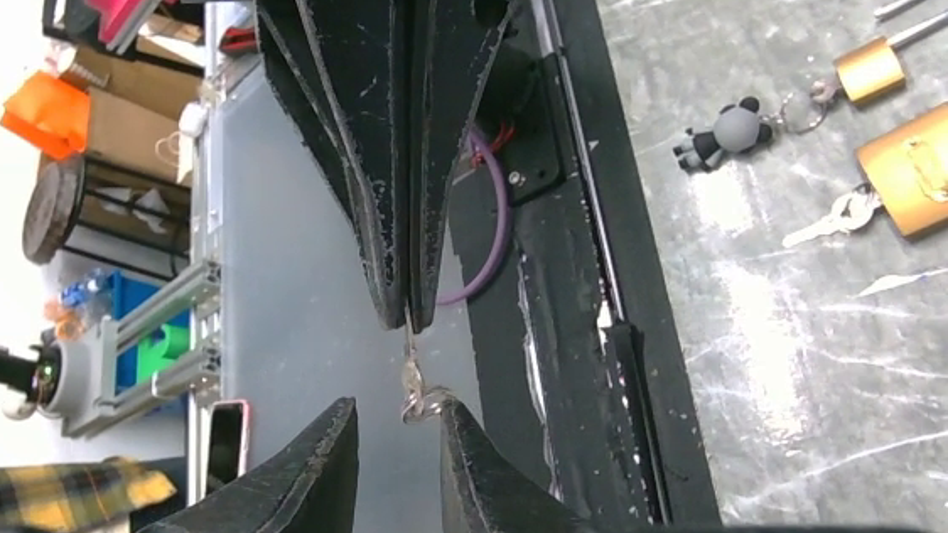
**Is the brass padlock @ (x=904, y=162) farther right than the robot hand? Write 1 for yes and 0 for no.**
1

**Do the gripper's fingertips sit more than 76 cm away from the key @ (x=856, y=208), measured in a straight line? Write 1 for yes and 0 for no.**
0

